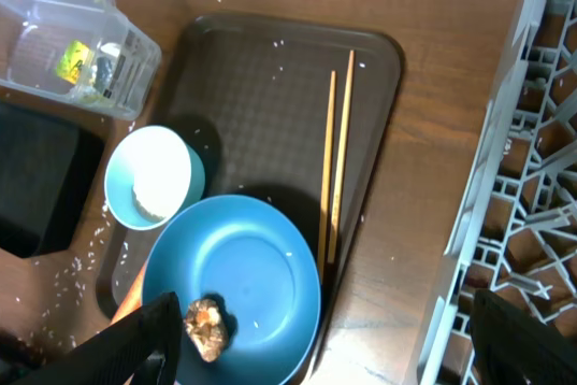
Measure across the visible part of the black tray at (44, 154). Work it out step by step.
Real size ~ 20.0 cm
Edge pixels: (8, 251), (48, 116)
Apparent size = sqrt((48 - 8)**2 + (251 - 116)**2) = 141 px
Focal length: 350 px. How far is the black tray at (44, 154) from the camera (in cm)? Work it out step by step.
Depth = focal length * real size / apparent size = 350 * 20.0 / 141 = 49.6 cm
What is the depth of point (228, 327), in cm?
38.6
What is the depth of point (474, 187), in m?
0.285
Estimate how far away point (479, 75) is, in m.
0.363
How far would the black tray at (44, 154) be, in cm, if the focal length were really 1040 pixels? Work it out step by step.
Depth = focal length * real size / apparent size = 1040 * 20.0 / 141 = 147.5 cm
